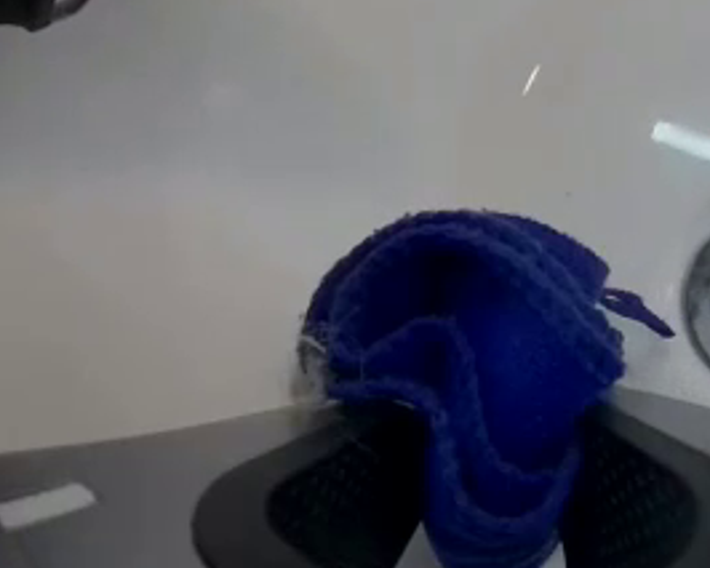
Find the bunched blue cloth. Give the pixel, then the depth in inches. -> <460, 350>, 3.5 inches
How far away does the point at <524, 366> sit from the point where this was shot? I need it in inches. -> Maybe 3.3 inches.
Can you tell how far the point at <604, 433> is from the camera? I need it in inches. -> Roughly 2.9 inches from the viewpoint.
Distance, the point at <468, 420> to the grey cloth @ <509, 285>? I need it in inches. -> I'd need a view that shows the grey cloth, and this one doesn't.
